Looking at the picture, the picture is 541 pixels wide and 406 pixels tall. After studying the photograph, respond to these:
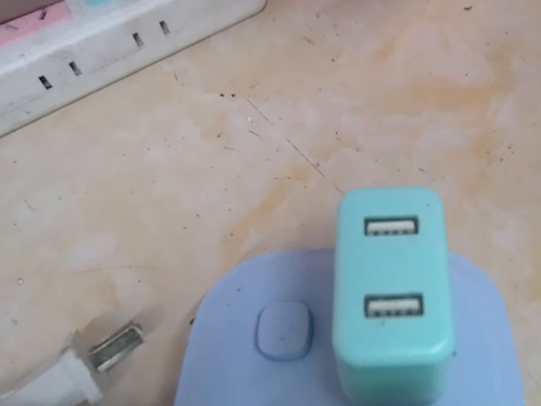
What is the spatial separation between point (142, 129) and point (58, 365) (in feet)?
0.346

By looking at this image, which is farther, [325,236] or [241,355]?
[325,236]

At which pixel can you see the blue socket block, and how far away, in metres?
(218, 388), 0.127 metres

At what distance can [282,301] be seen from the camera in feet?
0.435

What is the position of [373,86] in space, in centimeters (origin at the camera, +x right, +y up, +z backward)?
(5.1, 5.3, -23.1)

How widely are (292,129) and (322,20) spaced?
70 millimetres

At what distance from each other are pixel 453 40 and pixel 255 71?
10.1 cm

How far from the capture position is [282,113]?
0.234 metres

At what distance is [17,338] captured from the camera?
205 millimetres

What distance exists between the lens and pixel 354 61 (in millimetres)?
242

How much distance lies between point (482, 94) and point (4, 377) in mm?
214

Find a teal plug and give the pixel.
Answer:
(392, 306)

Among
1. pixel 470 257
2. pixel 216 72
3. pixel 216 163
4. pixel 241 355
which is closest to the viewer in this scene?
pixel 241 355

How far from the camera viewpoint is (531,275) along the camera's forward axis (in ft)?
0.555

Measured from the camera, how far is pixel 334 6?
26.4 centimetres

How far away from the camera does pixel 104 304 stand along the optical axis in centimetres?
20.4

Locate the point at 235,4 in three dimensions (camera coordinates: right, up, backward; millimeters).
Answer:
(-15, 94, -258)

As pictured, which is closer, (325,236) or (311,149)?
(325,236)

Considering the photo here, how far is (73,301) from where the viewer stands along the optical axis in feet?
0.683
